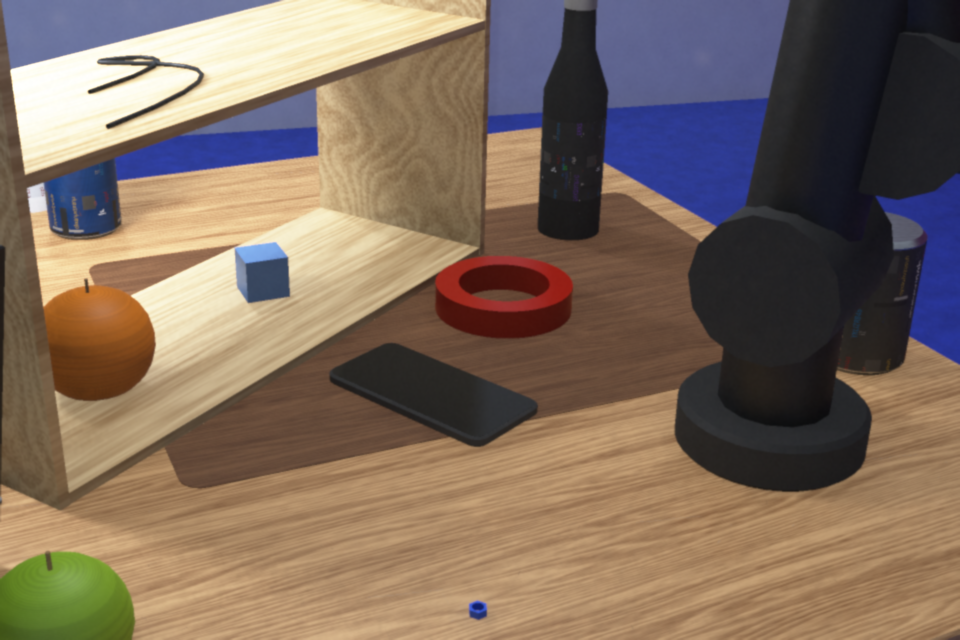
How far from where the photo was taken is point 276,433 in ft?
2.890

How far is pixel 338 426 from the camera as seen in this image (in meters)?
0.891

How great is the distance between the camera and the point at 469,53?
110.2 centimetres

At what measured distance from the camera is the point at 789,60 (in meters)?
0.749

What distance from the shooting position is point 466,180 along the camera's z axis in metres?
1.152

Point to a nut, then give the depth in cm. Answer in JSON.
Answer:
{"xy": [475, 607], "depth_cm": 71.3}

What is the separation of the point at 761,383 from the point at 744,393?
0.049 feet

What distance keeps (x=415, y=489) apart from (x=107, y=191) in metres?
0.523

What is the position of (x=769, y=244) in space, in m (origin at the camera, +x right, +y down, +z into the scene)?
(0.175, -0.046, 0.773)

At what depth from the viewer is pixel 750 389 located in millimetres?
835

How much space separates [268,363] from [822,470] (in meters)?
0.407

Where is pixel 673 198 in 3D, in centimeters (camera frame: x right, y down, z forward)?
(57.0, -35.8, 376.6)

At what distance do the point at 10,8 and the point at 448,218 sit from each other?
10.403ft

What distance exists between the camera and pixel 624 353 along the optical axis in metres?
1.003

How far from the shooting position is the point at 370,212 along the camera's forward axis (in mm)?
1226

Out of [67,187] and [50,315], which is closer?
[50,315]

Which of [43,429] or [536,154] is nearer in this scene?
[43,429]

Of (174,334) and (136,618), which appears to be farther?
(174,334)
